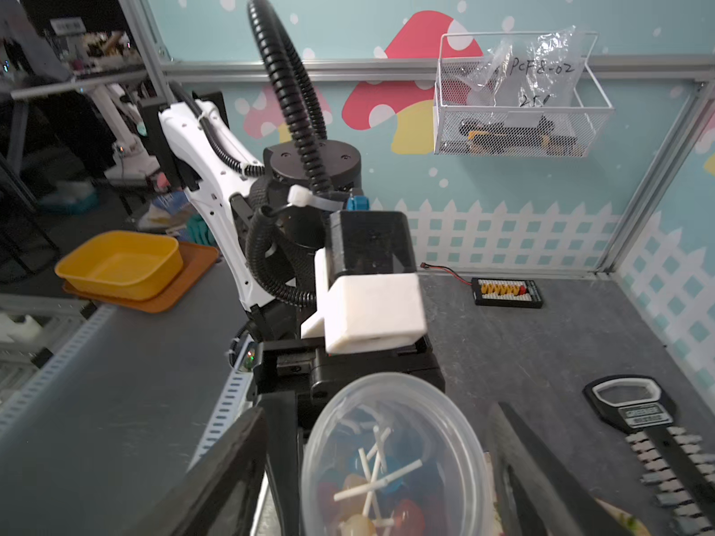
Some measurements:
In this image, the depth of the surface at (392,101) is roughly 59.7 centimeters.
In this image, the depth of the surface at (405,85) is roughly 57.7 centimeters.
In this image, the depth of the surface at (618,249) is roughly 72.4 centimeters.
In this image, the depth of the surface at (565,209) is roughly 70.1 centimeters.
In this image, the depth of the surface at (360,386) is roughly 10.3 centimeters.
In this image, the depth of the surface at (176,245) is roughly 77.2 centimeters.
